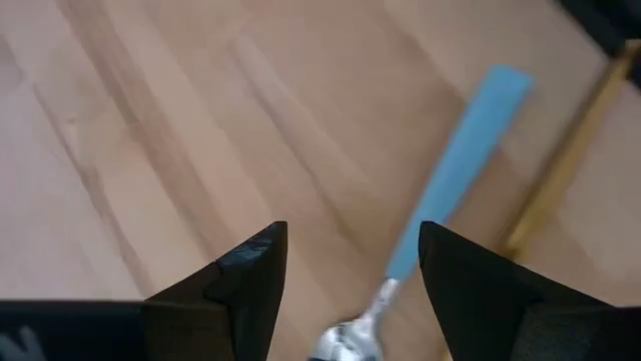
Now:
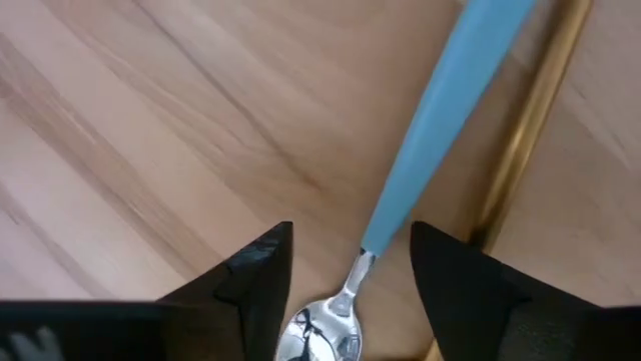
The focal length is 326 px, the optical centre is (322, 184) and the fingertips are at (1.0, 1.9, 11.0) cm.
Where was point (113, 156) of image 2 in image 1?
[198, 186]
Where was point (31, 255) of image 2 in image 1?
[109, 256]
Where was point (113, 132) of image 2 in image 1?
[203, 167]
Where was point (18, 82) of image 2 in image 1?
[142, 113]
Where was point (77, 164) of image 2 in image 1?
[168, 187]
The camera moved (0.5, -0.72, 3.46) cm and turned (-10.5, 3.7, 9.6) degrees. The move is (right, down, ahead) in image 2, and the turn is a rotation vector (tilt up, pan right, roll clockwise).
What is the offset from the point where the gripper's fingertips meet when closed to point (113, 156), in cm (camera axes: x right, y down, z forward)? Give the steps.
Same point in image 1: (198, 186)
Lens distortion: small
Without the rotation = (198, 186) rotated by (10.5, -3.7, -9.6) degrees = (169, 149)
Disparity in x = 169 - 113 = 56 px
Pixels from centre = 169 - 322 = -153 px
Depth = (focal length * move right - pixels from centre * move ahead) / disparity = (326 * 0.5 - (-153) * 3.46) / 56 = (163 - (-529.38)) / 56 = 692.38 / 56 = 12.4 cm
Right of the camera ~ -8.1 cm
Down from the camera ~ -1.1 cm
From the fingertips = (right, down, depth) - fingertips = (-8.1, -1.1, 12.4) - (1.0, 1.9, 11.0) = (-9.1, -3.0, 1.4) cm
Between the fingers? no
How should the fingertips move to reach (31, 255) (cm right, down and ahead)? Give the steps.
Same point in image 1: (109, 256)
Lens distortion: small
Without the rotation = (109, 256) rotated by (10.5, -3.7, -9.6) degrees = (96, 233)
Disparity in x = 96 - 31 = 65 px
Pixels from centre = 96 - 322 = -226 px
Depth = (focal length * move right - pixels from centre * move ahead) / disparity = (326 * 0.5 - (-226) * 3.46) / 65 = (163 - (-781.96)) / 65 = 944.96 / 65 = 14.5 cm
Right of the camera ~ -13.1 cm
Down from the camera ~ 3.2 cm
From the fingertips = (right, down, depth) - fingertips = (-13.1, 3.2, 14.5) - (1.0, 1.9, 11.0) = (-14.1, 1.3, 3.5) cm
Between the fingers? no
